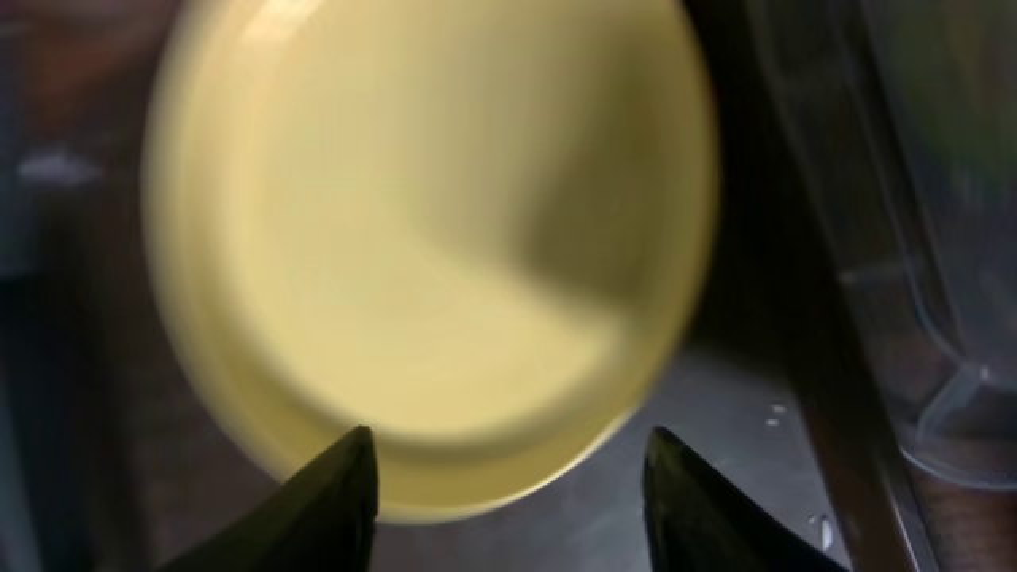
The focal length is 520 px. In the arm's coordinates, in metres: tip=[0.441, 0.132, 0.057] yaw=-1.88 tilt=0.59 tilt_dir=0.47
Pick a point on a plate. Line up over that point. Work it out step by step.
Plate: pixel (433, 161)
Going straight down, the gripper lands at: (584, 407)
Gap right in the picture ~ -0.053 m
Gap up in the picture ~ 0.072 m
Picture right, in the arm's axes = (cos(yaw), sin(yaw)) = (cos(-1.88), sin(-1.88)) = (-0.304, -0.953)
Picture up, in the arm's axes = (-sin(yaw), cos(yaw)) = (0.953, -0.304)
Move = gap right * picture right + gap up * picture up = -0.053 * (-0.304, -0.953) + 0.072 * (0.953, -0.304) = (0.085, 0.029) m
New position = tip + move = (0.441, 0.132) + (0.085, 0.029) = (0.526, 0.161) m
Distance to move = sqrt(0.085**2 + 0.029**2) = 0.090 m
Lined up to begin with (within 0.02 m)? 0.090 >= 0.02, so no
